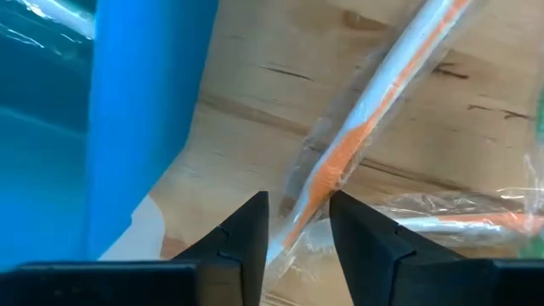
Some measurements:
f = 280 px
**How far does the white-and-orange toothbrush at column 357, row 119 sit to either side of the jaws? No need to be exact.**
Approximately 2 cm to the right.

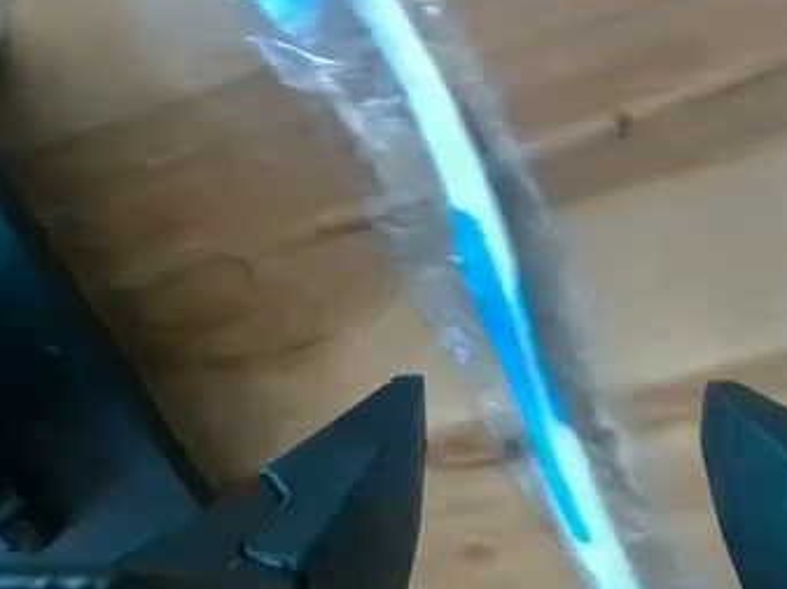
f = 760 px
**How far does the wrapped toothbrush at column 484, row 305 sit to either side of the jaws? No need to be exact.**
Approximately 1 cm to the left.

